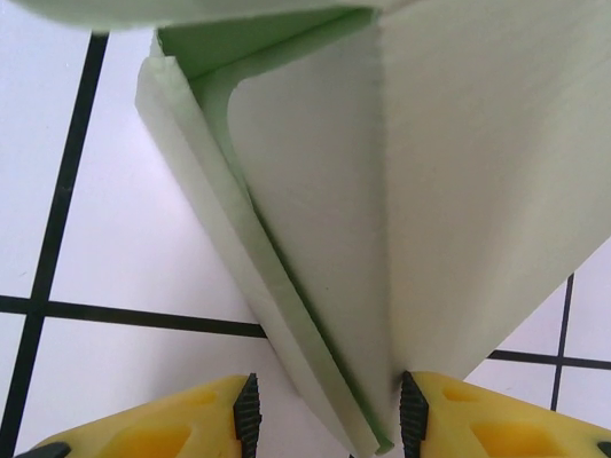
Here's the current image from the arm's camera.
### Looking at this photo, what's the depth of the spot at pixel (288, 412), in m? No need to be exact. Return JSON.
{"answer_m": 0.14}

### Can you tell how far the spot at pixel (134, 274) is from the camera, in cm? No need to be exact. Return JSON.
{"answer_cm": 12}

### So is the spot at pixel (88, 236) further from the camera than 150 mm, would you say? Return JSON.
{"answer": false}

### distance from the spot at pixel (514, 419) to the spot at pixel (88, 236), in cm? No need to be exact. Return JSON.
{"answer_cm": 10}

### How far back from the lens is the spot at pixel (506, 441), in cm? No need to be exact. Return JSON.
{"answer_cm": 7}

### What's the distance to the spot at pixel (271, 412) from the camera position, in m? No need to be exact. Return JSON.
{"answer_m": 0.14}

